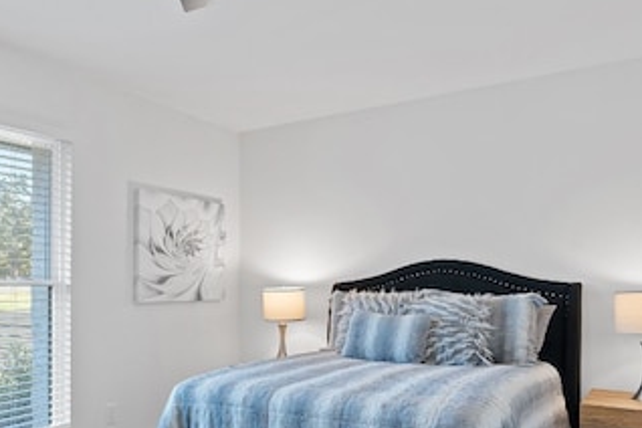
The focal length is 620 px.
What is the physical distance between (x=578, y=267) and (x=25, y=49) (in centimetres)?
354

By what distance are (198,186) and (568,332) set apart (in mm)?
2733

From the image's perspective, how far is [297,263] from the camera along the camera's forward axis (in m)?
5.09

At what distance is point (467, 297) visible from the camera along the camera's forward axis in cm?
400

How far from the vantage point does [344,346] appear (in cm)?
397

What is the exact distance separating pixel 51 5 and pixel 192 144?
2.03m

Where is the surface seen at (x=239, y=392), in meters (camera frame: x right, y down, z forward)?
(-0.37, 0.80, 2.71)

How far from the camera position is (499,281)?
4.30 metres

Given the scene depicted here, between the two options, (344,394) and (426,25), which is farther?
(426,25)

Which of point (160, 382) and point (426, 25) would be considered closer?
point (426, 25)

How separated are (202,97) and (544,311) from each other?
103 inches

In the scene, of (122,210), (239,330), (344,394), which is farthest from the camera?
(239,330)

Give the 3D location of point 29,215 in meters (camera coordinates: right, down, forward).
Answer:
(-1.71, 0.00, 3.42)

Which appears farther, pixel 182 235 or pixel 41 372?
pixel 182 235

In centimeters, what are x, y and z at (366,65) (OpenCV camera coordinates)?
(24, -88, 399)

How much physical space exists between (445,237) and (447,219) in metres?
0.13

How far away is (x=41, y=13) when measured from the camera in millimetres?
2964

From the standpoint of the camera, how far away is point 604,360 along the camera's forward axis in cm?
400

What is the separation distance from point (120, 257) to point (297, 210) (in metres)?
1.63

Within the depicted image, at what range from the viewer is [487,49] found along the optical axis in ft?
12.6

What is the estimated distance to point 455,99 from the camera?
4637 millimetres

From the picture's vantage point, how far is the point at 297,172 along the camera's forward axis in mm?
5155

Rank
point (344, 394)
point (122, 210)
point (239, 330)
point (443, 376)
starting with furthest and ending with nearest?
point (239, 330) > point (122, 210) > point (443, 376) > point (344, 394)
